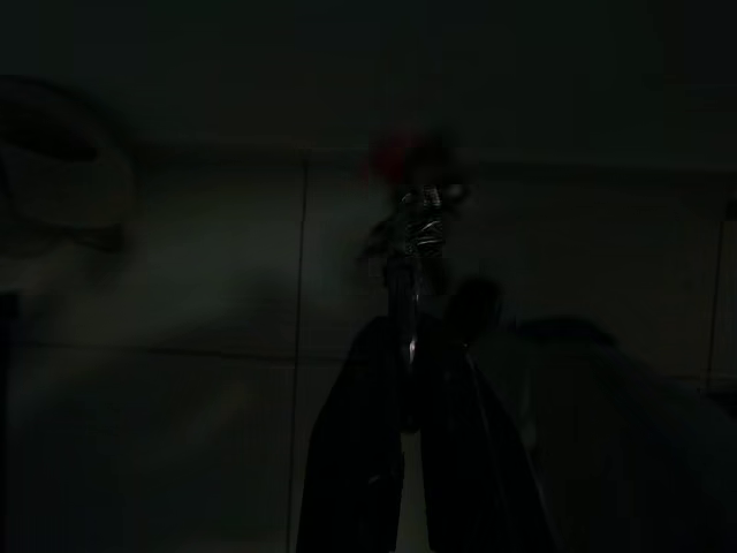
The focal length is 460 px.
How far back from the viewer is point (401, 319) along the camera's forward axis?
0.10 metres

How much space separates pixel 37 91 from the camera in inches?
16.12

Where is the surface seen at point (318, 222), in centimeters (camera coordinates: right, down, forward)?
(-7.2, -8.1, 64.5)

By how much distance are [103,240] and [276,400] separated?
36.3 centimetres

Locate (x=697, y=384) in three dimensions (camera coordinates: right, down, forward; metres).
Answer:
(0.465, 0.146, 0.649)

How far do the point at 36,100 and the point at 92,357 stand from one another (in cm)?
45.9

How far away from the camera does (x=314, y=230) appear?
0.65 meters

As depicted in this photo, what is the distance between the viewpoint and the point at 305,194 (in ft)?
2.12

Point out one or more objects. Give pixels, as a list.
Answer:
- red tag [394,157]

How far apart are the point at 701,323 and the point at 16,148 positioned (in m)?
0.86

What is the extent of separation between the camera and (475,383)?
0.08 meters

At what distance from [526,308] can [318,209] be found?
0.32 metres

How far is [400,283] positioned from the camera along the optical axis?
0.353 ft

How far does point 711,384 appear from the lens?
2.131 feet

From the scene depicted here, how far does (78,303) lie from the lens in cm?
72.5
